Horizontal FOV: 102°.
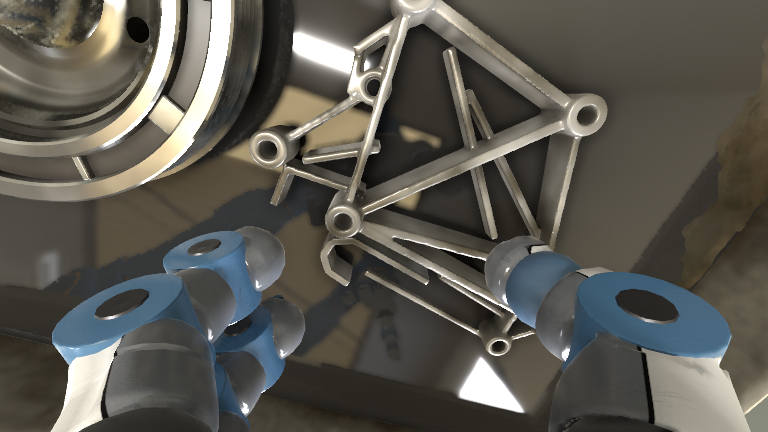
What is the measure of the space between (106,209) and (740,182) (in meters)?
0.33

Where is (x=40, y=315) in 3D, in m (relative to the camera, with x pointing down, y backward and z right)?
(0.060, -0.188, -0.207)

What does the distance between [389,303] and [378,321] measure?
1.5 centimetres

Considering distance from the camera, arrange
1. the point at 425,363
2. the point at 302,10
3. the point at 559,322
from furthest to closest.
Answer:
the point at 425,363
the point at 302,10
the point at 559,322

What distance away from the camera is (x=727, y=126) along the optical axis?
15.0 centimetres

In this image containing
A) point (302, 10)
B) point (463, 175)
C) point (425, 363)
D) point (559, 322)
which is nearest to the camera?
point (559, 322)

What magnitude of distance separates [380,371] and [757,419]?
1315 mm

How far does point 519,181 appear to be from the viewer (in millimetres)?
160

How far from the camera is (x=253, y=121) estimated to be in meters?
0.15

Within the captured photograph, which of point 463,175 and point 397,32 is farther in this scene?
point 463,175

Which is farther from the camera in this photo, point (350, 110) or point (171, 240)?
point (171, 240)

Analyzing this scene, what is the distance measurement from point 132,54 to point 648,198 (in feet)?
0.81

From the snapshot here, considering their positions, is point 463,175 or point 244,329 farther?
point 463,175

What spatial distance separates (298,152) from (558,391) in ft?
0.45

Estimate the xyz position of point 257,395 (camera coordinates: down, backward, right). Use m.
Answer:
(0.054, -0.094, -0.038)

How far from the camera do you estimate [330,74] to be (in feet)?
0.46

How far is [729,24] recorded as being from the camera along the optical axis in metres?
0.14

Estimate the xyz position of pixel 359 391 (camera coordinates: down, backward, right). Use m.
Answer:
(0.120, -0.212, -0.017)

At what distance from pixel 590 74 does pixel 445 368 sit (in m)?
0.18

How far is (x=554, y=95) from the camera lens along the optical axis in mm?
126

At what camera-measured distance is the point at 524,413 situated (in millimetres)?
221

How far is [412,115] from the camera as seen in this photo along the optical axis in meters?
0.15

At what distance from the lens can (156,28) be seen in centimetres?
10.7
